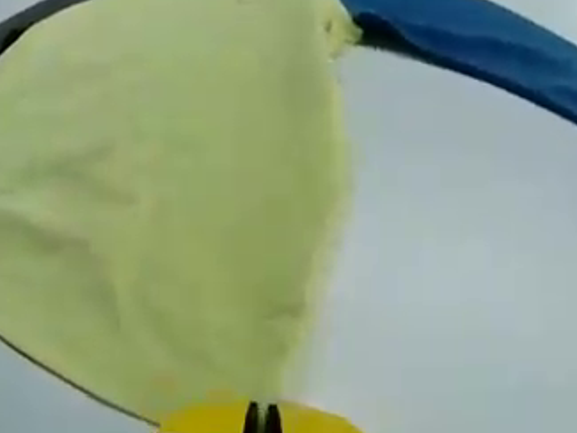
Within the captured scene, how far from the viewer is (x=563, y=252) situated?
0.141 m

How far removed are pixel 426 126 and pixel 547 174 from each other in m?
0.071

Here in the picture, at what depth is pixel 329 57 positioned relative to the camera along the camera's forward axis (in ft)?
0.692

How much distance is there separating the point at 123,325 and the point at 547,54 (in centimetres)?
31.8

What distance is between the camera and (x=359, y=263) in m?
0.149

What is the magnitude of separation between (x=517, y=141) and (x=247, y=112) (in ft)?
0.485

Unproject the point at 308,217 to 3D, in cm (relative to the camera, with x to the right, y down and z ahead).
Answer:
(0.8, 0.0, 16.0)

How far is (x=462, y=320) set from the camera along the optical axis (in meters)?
0.133

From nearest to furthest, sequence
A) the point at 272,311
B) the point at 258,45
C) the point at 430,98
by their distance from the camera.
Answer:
the point at 272,311
the point at 430,98
the point at 258,45

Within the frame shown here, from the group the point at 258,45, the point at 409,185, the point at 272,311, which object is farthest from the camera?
the point at 258,45

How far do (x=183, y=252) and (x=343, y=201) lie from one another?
7.2 cm

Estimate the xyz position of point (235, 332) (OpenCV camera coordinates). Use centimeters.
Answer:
(-2.0, 4.4, 13.7)

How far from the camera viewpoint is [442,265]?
14.5 centimetres

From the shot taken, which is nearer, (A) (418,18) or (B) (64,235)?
(B) (64,235)

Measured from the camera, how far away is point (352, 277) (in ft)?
0.479

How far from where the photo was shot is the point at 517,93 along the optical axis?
0.194m

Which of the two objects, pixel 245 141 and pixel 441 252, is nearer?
pixel 441 252

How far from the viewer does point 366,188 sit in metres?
0.166

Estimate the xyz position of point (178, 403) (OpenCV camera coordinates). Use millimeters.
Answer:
(-40, 70, 123)

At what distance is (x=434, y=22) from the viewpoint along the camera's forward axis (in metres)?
0.231

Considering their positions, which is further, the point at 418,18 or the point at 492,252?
the point at 418,18

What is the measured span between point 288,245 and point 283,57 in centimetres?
12.2
